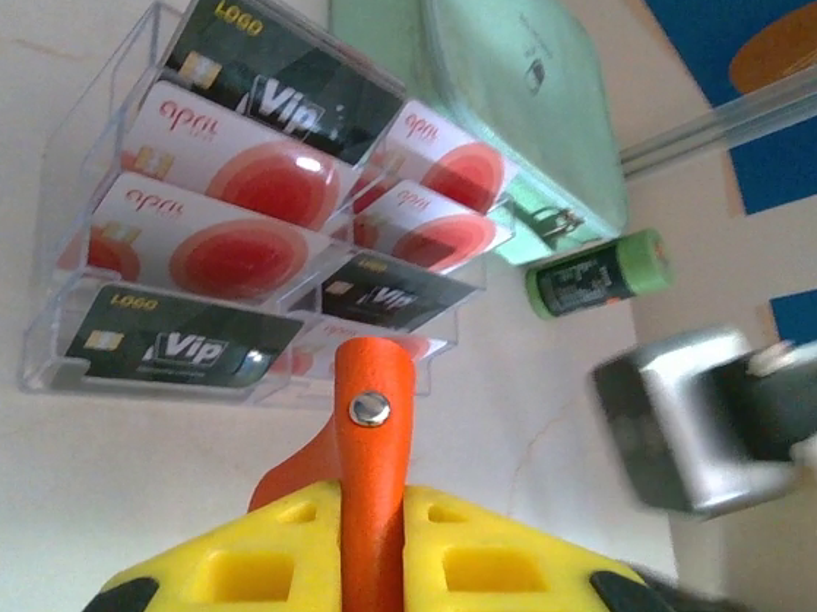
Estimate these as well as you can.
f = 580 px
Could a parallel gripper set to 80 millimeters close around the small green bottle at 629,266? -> Yes.
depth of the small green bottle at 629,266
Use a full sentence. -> From where the picture was taken, the small green bottle at 629,266 is about 443 millimeters away.
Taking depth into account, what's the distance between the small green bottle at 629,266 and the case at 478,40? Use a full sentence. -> The straight-line distance between the small green bottle at 629,266 and the case at 478,40 is 210 millimeters.
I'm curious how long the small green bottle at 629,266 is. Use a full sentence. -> The actual length of the small green bottle at 629,266 is close to 111 millimeters.
